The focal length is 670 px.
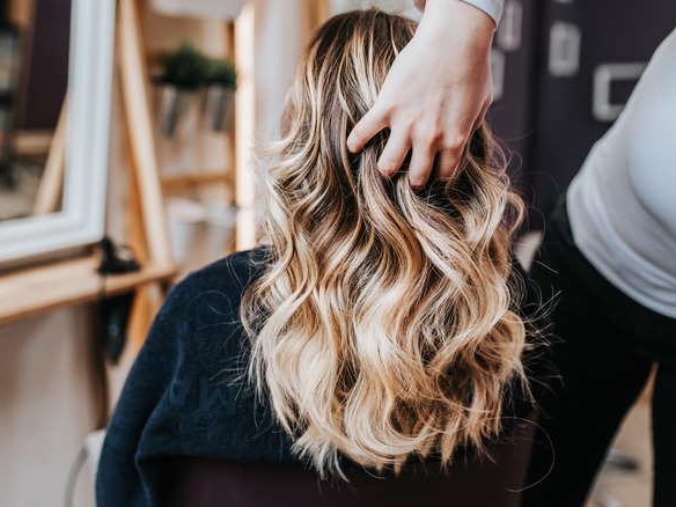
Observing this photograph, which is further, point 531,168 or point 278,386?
point 531,168

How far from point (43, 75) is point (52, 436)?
2.65ft

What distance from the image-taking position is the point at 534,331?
839 mm

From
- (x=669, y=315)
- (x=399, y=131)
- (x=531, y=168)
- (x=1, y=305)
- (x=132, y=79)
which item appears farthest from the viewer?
(x=531, y=168)

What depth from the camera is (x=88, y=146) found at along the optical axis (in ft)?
4.81

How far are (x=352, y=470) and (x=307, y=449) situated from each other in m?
0.06

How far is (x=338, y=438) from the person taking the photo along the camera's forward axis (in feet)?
2.35

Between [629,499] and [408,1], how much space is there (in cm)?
173

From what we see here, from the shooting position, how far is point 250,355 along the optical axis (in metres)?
0.74

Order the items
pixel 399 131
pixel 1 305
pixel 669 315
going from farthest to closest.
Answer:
pixel 1 305 > pixel 669 315 > pixel 399 131

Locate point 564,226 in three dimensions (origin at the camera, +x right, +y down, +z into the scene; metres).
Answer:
(0.38, -0.05, 1.11)

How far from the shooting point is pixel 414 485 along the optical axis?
75 centimetres

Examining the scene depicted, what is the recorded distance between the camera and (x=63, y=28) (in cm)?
142

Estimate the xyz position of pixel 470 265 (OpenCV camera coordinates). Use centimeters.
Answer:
(14, 1, 72)

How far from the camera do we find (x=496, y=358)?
2.55 ft

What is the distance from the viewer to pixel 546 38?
2724 mm

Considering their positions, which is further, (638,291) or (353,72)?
(638,291)

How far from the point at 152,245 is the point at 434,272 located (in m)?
1.00

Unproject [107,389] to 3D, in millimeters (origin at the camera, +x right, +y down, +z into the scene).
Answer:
(-545, 322, 1603)

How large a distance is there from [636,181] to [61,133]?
115cm

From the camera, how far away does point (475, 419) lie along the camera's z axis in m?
0.75

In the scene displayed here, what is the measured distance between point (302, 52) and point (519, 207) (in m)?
0.32

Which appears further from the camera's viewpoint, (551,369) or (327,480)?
(551,369)
